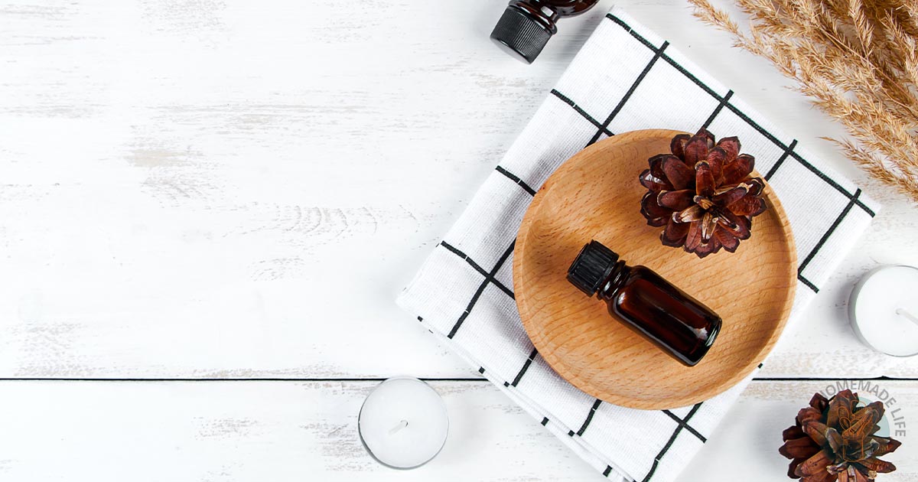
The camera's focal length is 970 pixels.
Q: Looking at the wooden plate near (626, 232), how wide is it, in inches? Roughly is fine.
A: Somewhere near 5 in.
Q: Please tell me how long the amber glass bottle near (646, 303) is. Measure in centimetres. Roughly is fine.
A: I'd guess 6 cm.
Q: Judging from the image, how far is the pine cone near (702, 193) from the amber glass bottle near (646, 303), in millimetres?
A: About 46 mm.
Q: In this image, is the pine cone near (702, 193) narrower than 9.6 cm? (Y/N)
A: Y
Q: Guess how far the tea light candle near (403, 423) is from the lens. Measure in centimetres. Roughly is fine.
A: Somewhere near 42 cm.
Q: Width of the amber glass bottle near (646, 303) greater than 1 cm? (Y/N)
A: Y
